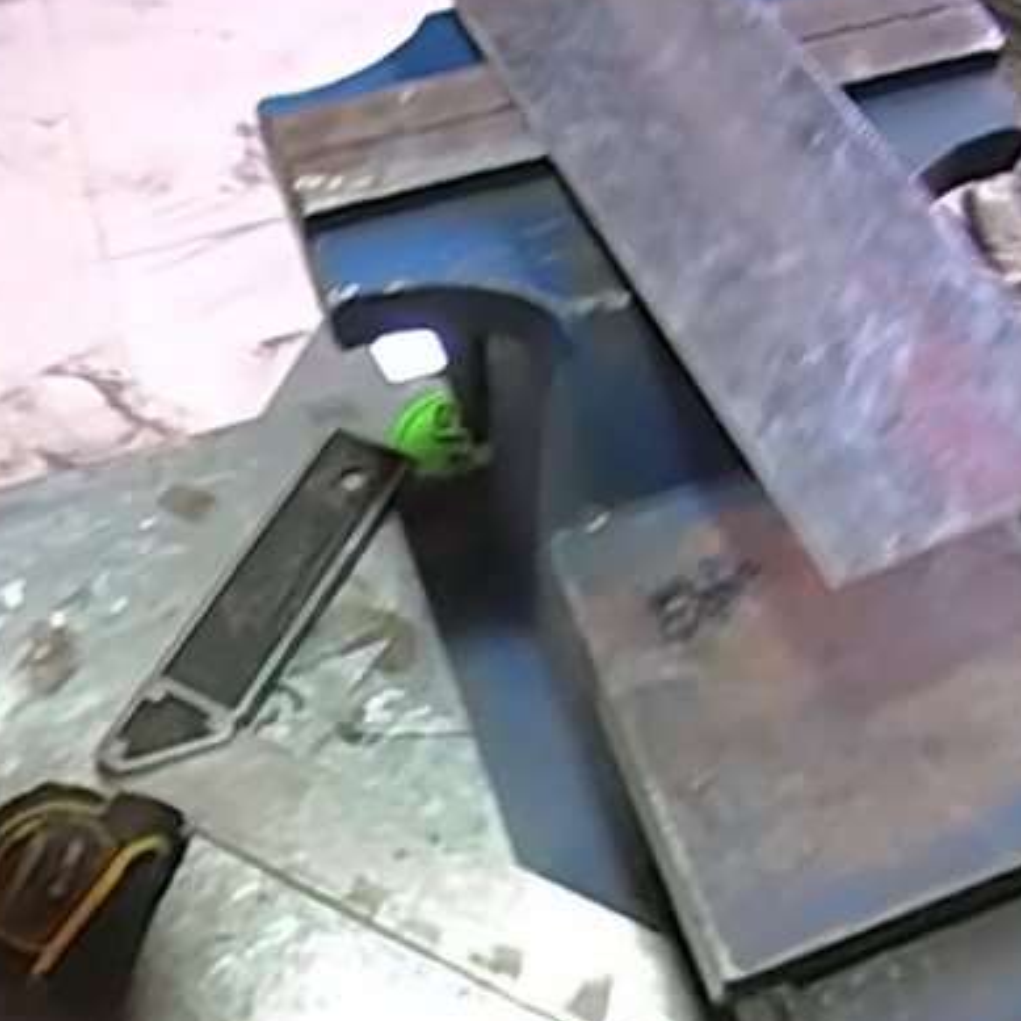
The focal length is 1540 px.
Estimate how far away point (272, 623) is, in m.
0.67
